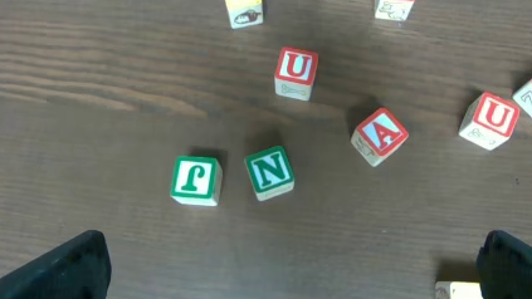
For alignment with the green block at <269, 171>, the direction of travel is left.
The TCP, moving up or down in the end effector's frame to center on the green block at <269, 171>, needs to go 9.6 cm down.
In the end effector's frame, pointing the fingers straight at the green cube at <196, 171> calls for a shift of 6.7 cm to the left and 9.5 cm down.
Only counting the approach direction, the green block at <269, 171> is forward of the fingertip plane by 17.4 cm.
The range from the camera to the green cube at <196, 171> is 29.3 cm.
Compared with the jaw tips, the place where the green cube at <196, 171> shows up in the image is higher.
